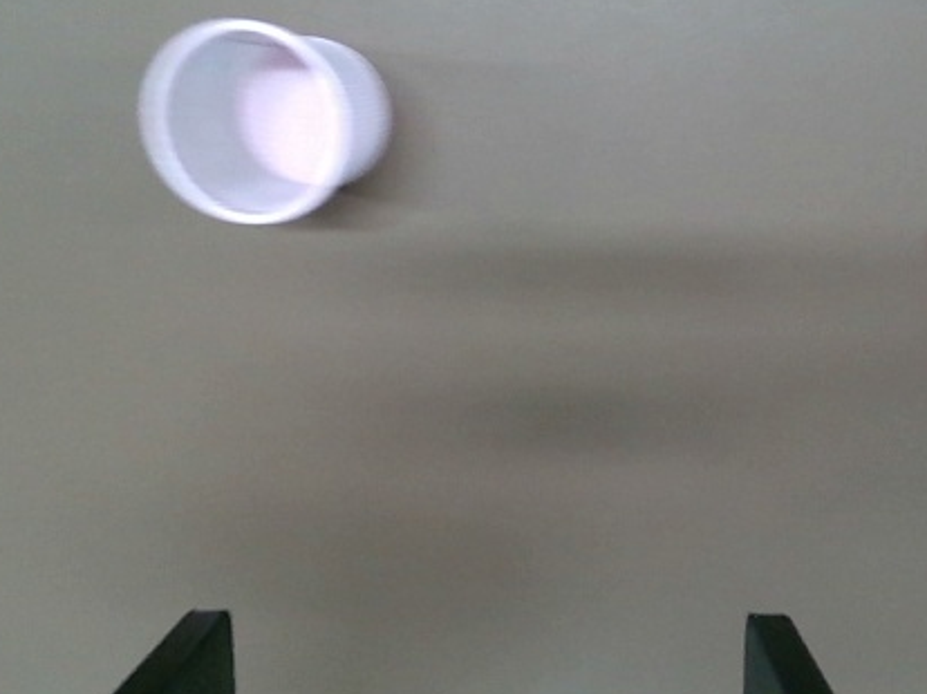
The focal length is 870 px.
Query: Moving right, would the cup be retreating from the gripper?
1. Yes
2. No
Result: 2
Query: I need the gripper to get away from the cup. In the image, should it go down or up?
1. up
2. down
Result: 2
